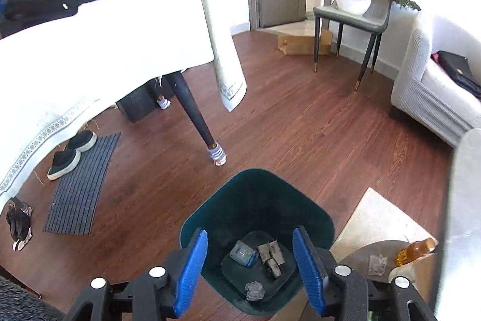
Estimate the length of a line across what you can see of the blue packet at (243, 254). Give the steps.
True span: about 7.2 cm
Opposite edges: (233, 247), (254, 262)
Span in the image = sqrt((254 - 233)^2 + (262 - 247)^2) = 26 px
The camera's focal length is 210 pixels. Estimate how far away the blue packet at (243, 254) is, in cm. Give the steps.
Distance = focal length * true span / span in the image = 210 * 7.2 / 26 = 58.2 cm
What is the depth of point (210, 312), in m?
0.487
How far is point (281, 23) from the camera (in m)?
1.920
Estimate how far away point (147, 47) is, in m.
0.302
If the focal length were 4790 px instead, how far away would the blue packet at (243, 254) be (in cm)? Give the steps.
Distance = focal length * true span / span in the image = 4790 * 7.2 / 26 = 1326.5 cm
